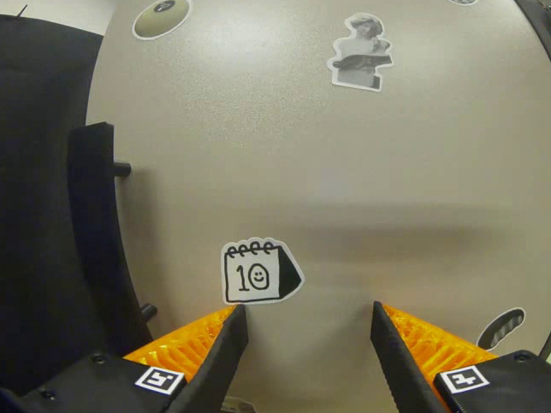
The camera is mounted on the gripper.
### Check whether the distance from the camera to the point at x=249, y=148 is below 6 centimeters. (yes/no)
No

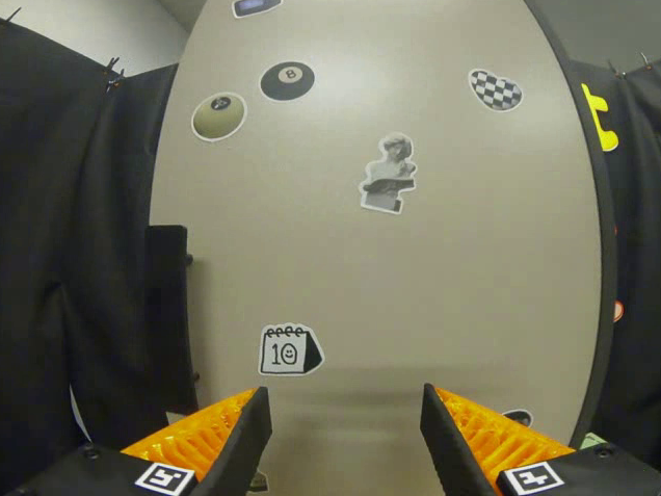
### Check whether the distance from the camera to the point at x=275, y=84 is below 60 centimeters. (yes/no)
Yes

